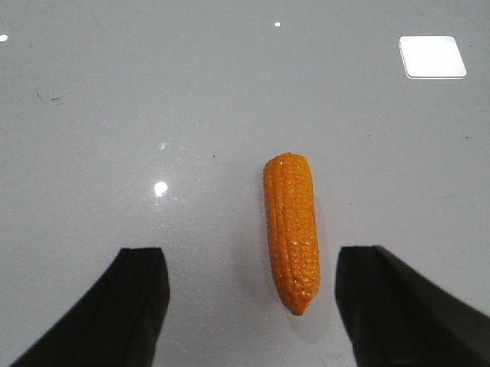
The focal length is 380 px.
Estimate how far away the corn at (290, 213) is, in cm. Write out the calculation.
Actual span ≈ 13.3 cm
Edges: (285, 154), (299, 314)
Apparent span = sqrt((299 - 285)^2 + (314 - 154)^2) = 161 px
Depth = focal length * actual span / apparent span = 380 * 13.3 / 161 = 31.4 cm
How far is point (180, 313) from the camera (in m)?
0.306
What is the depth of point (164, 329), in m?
0.300
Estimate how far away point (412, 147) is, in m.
0.384
